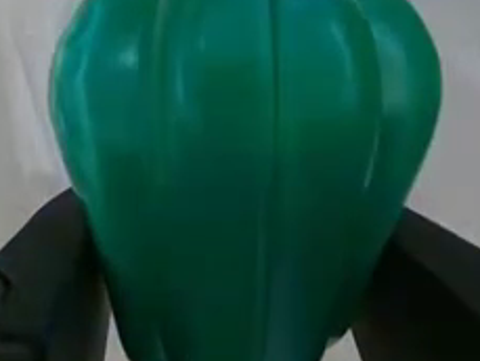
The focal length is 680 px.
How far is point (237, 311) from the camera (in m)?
0.09
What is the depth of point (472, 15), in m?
0.15
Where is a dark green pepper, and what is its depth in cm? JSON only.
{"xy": [248, 74], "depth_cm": 8.1}
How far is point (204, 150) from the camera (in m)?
0.08
